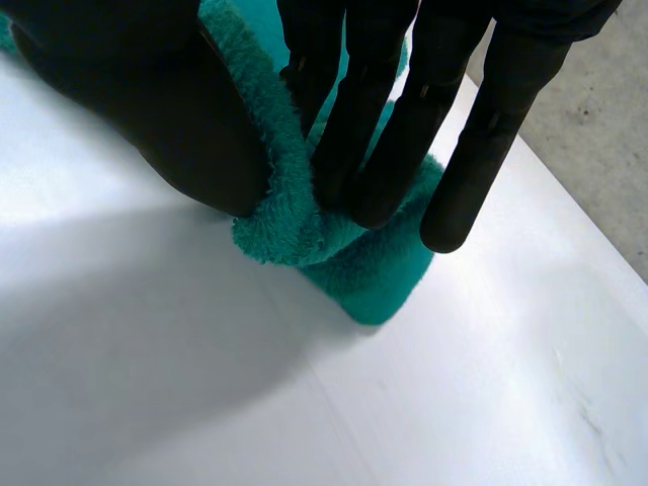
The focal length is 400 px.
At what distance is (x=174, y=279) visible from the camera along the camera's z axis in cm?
13.3

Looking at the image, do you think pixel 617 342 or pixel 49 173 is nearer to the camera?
pixel 49 173

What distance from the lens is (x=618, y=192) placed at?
51.4cm

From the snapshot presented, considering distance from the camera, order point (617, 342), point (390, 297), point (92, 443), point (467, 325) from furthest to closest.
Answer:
point (617, 342) → point (467, 325) → point (390, 297) → point (92, 443)

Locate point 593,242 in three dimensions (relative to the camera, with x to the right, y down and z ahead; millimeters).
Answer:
(325, 3, 470)

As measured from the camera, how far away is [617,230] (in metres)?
0.523

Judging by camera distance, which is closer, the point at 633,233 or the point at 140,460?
the point at 140,460

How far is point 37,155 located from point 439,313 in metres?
0.184

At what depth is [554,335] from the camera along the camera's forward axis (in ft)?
0.868

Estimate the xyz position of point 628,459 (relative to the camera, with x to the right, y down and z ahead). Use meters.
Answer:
(0.177, 0.127, 0.228)

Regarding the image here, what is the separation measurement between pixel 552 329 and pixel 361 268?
7.26 inches

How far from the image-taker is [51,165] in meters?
0.132

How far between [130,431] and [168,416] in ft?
0.033

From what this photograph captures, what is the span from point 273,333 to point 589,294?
332 mm

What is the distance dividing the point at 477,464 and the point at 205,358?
0.120 meters

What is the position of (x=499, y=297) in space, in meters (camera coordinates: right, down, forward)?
(0.113, 0.036, 0.251)

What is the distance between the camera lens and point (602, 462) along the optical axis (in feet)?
0.697

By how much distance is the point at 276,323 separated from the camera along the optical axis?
0.477 feet

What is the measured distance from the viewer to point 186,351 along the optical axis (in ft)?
0.397

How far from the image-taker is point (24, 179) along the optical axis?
12.4 cm

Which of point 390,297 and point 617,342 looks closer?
point 390,297

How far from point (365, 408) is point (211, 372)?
0.194ft

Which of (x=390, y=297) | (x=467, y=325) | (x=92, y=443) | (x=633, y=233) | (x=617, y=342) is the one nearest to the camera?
(x=92, y=443)
